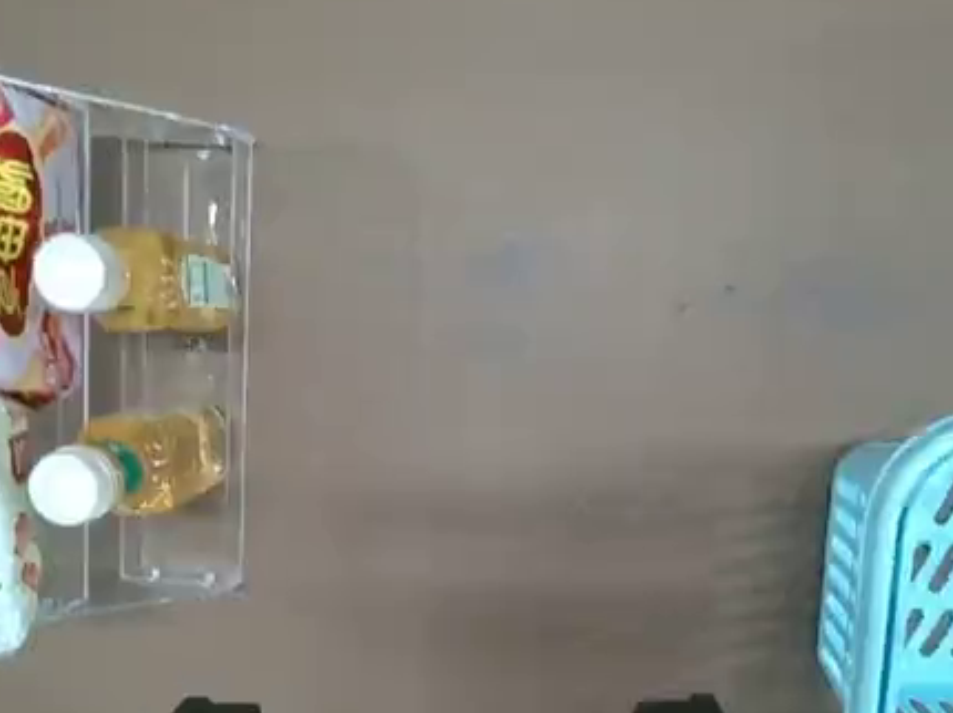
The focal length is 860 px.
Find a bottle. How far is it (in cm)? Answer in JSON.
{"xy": [142, 280], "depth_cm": 47.6}
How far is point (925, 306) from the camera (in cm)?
56.9
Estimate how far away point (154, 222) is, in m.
0.586
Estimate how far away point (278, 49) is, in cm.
56.9
